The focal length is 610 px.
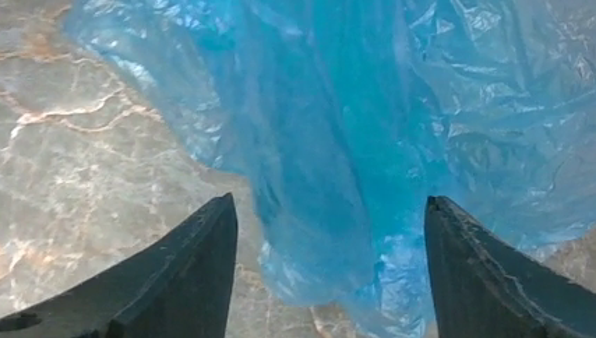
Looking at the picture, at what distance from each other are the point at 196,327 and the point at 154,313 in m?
0.02

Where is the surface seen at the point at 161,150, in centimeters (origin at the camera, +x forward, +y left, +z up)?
(23.7, 5.2, 0.8)

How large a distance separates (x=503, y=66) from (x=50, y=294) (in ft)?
0.64

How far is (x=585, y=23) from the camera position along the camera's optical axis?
0.23 metres

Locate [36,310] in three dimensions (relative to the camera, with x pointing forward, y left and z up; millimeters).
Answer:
(83, 34, -19)

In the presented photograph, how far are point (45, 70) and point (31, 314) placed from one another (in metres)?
0.18

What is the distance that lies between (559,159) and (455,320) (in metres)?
0.14

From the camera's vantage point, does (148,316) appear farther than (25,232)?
No

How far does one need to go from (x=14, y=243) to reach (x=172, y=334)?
175mm

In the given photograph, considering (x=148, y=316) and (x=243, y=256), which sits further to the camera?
(x=243, y=256)

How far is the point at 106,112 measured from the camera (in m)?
0.24

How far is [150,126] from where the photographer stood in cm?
23.7

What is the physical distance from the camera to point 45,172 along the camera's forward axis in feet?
0.78

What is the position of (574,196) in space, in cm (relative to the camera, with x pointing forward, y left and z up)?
(22.8, -10.7, -1.1)

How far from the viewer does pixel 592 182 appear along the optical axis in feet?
0.75

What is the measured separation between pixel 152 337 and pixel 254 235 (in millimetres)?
159

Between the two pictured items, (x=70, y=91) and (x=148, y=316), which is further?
(x=70, y=91)

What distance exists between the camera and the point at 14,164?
23.7 centimetres

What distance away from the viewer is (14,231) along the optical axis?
238 millimetres

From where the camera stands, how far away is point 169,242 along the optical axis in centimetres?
11.2

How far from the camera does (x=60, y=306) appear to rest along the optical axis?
3.34 inches
